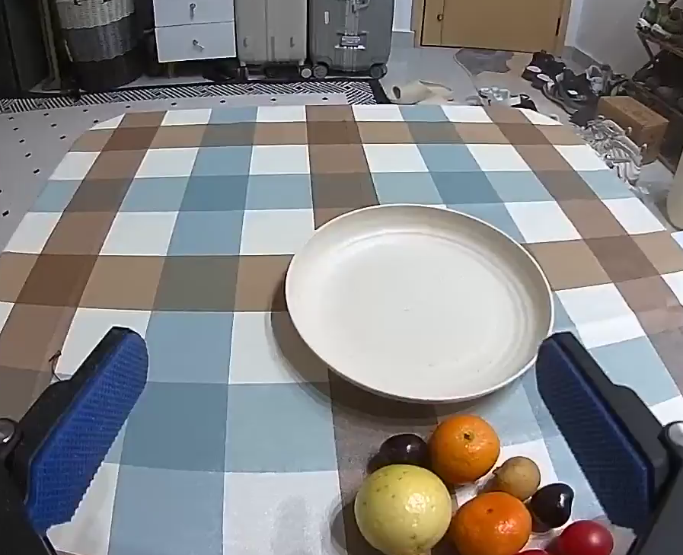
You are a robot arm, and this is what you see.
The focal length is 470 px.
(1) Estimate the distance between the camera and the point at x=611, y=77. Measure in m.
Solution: 1.69 metres
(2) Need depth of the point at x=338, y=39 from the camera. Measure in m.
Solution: 1.68 metres
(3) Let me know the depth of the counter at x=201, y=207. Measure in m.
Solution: 0.43 metres
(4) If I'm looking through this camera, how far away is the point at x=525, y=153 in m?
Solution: 0.54 metres
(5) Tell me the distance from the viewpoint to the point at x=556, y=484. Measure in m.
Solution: 0.23 metres
